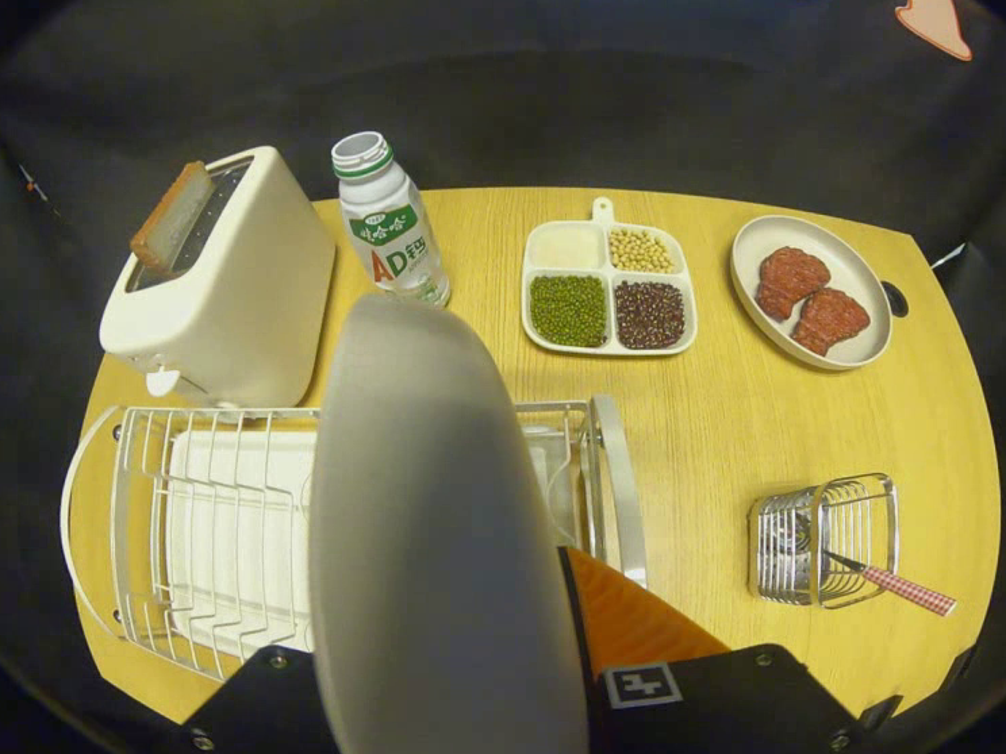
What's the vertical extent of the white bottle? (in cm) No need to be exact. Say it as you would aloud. Nineteen centimetres.
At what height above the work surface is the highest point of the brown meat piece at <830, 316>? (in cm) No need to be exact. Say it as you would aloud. Two centimetres.
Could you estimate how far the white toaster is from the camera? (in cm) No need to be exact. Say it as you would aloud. Twenty-four centimetres.
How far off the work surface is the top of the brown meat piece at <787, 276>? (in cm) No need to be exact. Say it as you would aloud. Two centimetres.
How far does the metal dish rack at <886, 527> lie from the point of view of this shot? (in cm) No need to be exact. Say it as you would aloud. Twenty-nine centimetres.
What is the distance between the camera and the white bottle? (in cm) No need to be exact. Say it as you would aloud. Twenty-six centimetres.
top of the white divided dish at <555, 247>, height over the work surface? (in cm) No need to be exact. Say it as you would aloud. Two centimetres.
